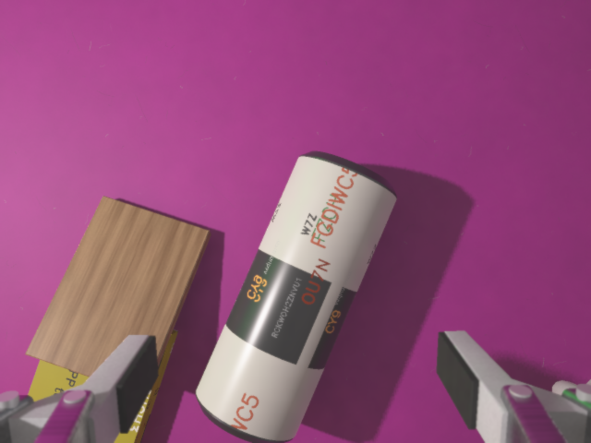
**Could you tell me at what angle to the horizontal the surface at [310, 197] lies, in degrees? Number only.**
26

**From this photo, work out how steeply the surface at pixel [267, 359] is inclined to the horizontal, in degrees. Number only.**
1

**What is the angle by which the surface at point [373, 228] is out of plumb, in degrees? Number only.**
38

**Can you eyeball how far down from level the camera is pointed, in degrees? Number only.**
85

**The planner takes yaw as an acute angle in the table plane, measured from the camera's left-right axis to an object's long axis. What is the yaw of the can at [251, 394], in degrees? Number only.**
66

